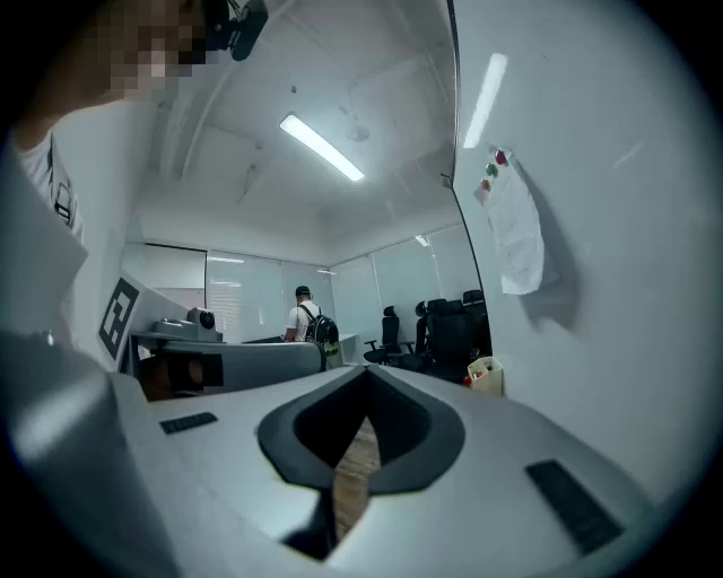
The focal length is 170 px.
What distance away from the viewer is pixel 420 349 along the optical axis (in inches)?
74.99

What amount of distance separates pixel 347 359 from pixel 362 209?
3.091 metres

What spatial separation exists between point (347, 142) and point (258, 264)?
2300mm

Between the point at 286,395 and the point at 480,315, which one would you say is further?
the point at 480,315

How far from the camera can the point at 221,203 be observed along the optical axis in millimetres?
2064

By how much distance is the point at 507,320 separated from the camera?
38.3cm

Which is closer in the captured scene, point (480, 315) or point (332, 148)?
point (332, 148)

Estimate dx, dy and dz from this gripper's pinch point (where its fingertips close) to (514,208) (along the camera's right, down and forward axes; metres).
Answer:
(0.283, -0.196, 0.132)

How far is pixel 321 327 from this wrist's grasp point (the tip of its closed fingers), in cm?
155.6

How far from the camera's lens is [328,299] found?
11.582 feet

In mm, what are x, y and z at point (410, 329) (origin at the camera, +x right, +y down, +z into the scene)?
(765, 734, 2762)

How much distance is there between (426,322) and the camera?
82.51 inches

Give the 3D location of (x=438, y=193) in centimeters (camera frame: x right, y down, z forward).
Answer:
(125.5, -156.5, 256.7)

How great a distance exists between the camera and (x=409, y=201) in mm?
2811

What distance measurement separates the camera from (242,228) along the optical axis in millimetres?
2318

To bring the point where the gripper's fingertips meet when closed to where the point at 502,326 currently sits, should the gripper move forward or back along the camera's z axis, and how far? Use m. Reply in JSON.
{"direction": "forward", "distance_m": 0.322}

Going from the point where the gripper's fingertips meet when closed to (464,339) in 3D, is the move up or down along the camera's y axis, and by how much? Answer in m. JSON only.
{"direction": "down", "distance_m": 0.574}

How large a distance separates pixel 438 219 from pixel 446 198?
40.4 centimetres

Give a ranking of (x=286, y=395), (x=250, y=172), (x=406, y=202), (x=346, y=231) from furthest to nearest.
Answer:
(x=346, y=231), (x=406, y=202), (x=250, y=172), (x=286, y=395)

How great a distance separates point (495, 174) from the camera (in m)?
0.268

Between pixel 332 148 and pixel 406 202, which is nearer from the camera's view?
pixel 332 148

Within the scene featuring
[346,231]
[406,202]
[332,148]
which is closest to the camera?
[332,148]

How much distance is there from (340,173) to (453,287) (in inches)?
104.33

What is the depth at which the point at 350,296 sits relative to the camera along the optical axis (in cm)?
340.9

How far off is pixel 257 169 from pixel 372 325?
129.55 inches

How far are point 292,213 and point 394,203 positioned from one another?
6.633 ft

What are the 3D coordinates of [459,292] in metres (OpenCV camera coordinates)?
(1.442, 0.115, 2.419)
